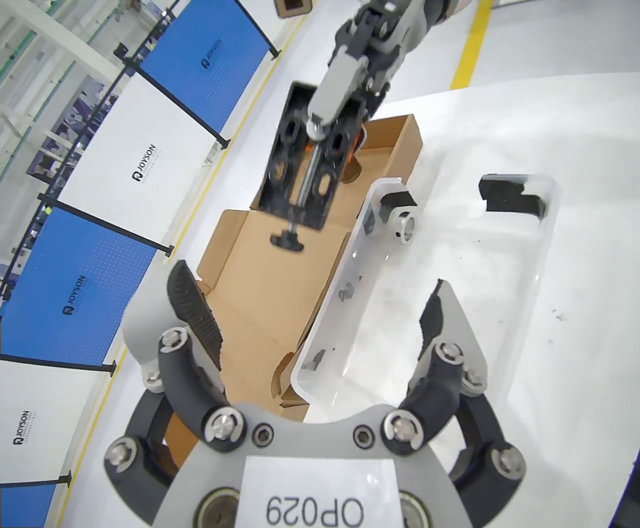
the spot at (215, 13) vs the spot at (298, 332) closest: The spot at (298, 332).
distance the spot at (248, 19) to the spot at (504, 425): 410 cm.
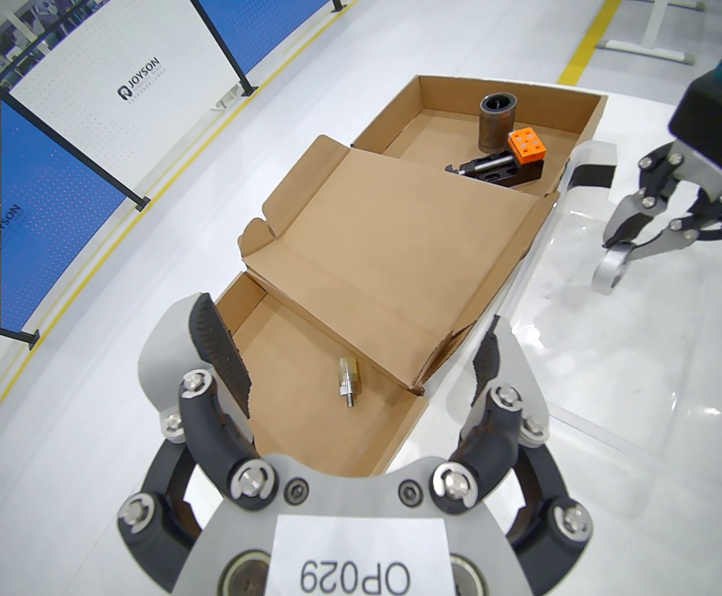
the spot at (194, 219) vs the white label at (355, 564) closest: The white label at (355, 564).
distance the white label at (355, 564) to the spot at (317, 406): 32 cm.
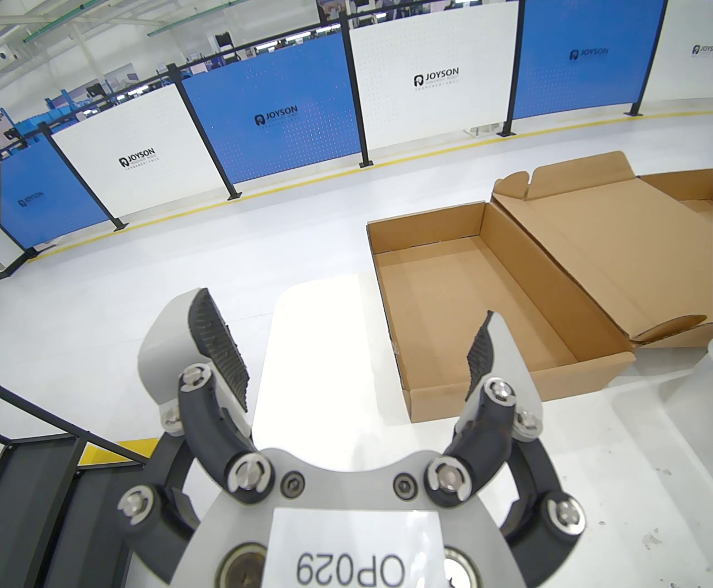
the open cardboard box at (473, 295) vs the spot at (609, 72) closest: The open cardboard box at (473, 295).
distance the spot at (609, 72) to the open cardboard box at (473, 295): 365 cm.
